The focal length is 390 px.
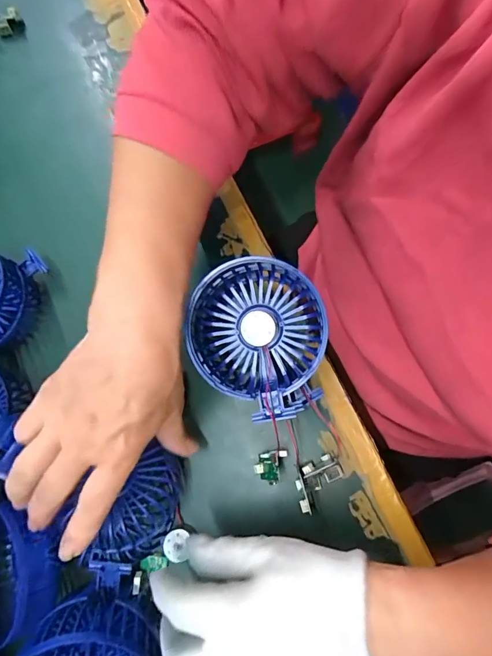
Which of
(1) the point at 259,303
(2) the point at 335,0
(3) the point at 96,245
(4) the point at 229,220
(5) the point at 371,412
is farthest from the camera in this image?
(3) the point at 96,245

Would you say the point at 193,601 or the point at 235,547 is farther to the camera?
the point at 235,547

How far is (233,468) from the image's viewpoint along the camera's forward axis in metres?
0.308

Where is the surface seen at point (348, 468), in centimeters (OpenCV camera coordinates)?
(7.7, 10.5, 28.5)

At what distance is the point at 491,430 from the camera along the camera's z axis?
227mm

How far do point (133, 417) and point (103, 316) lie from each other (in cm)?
5.8

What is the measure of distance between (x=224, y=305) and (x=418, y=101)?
6.33 inches

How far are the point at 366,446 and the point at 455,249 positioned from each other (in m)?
0.156

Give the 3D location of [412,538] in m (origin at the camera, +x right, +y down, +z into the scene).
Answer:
(0.115, 0.146, 0.259)

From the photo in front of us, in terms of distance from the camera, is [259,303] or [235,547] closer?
[235,547]

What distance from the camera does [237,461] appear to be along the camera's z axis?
309mm

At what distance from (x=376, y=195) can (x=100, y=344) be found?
0.187m

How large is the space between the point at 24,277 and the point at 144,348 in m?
0.186

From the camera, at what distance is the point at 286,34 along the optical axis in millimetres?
208

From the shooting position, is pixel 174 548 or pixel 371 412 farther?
pixel 371 412

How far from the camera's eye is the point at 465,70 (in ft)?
0.588

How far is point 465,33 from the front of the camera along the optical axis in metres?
0.175

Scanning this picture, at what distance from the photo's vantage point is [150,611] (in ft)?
0.890

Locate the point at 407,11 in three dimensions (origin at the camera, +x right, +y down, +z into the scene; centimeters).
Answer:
(7.4, -14.5, 18.2)

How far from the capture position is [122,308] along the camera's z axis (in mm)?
218

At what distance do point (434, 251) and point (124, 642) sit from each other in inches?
11.70

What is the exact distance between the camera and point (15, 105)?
1.349 ft

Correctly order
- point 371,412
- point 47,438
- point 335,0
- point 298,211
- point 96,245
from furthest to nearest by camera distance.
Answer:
point 298,211 > point 96,245 > point 371,412 > point 47,438 > point 335,0
